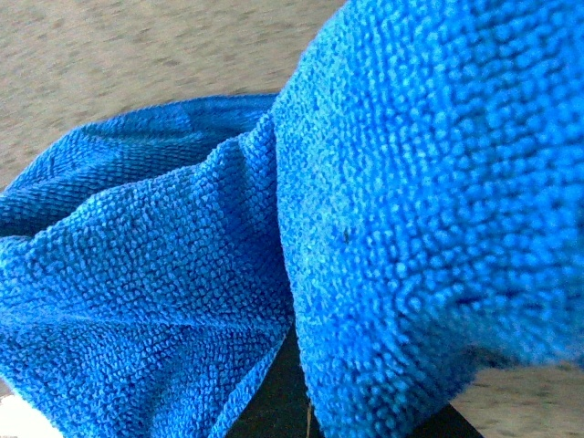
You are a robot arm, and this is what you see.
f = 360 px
* **the spot at (93, 36) rearward offset from the spot at (526, 276):** 11 cm
* **distance the spot at (109, 79) to the spot at (330, 191):** 14 cm
* **the spot at (330, 191) distance to camera:** 6 cm
